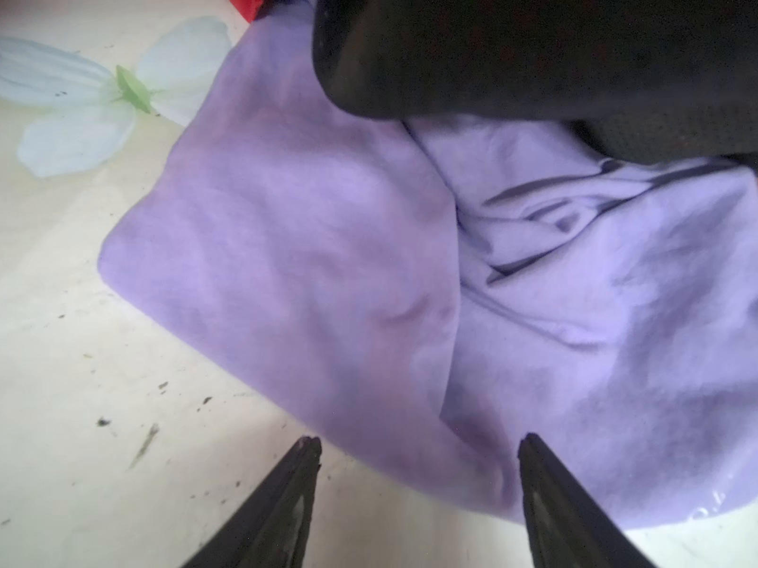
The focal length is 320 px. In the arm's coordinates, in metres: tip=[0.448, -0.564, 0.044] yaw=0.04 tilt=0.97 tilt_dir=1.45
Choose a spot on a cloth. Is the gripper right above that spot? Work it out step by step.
Cloth: at (321, 246)
Spot straight below the gripper: (409, 458)
Error right in the image: about -0.035 m
Error up in the image: about 0.064 m
Image right, in the arm's axes = (cos(yaw), sin(yaw)) = (cos(0.04), sin(0.04)) = (0.999, 0.040)
Image up, in the arm's axes = (-sin(yaw), cos(yaw)) = (-0.040, 0.999)
Move = error right * image right + error up * image up = -0.035 * (0.999, 0.040) + 0.064 * (-0.040, 0.999) = (-0.038, 0.063) m
Goal = tip + move = (0.448, -0.564) + (-0.038, 0.063) = (0.410, -0.501) m
Length of the move = sqrt((-0.038)^2 + 0.063^2) = 0.074 m
Lined up (within 0.02 m)? 0.074 >= 0.02, so no
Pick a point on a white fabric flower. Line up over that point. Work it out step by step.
White fabric flower: at (75, 98)
Spot straight below the gripper: (409, 458)
Error right in the image: about -0.148 m
Error up in the image: about 0.131 m
Image right, in the arm's axes = (cos(yaw), sin(yaw)) = (cos(0.04), sin(0.04)) = (0.999, 0.040)
Image up, in the arm's axes = (-sin(yaw), cos(yaw)) = (-0.040, 0.999)
Move = error right * image right + error up * image up = -0.148 * (0.999, 0.040) + 0.131 * (-0.040, 0.999) = (-0.153, 0.125) m
Goal = tip + move = (0.448, -0.564) + (-0.153, 0.125) = (0.295, -0.439) m
Length of the move = sqrt((-0.153)^2 + 0.125^2) = 0.198 m
Lined up to begin with (within 0.02 m)? 0.198 >= 0.02, so no
